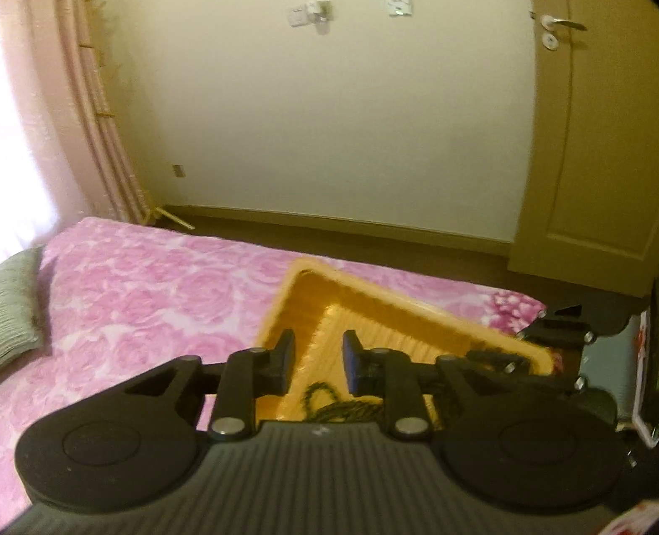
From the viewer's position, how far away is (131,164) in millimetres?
1561

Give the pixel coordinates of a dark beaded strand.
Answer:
(329,404)

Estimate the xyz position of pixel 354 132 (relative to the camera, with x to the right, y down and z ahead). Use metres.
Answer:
(0.107, -0.565, 1.223)

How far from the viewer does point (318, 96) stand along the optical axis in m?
1.164

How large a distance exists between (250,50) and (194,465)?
1464mm

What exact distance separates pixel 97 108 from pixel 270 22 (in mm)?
1101

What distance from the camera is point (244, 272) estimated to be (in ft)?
1.767

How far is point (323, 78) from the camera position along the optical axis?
109.7cm

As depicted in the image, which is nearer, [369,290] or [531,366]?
[531,366]

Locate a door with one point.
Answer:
(602, 142)

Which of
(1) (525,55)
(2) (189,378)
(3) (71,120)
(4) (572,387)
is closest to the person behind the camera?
(2) (189,378)

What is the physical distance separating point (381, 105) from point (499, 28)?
580 mm

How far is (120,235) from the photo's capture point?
0.732 metres

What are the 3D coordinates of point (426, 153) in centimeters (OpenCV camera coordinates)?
(39.8, -46.0, 116.9)

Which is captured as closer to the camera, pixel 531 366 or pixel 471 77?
pixel 531 366

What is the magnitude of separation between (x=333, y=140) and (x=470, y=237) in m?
0.760

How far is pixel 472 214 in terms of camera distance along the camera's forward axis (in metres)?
1.271

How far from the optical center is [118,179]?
4.931 feet

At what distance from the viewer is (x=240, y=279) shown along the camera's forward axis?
527 mm
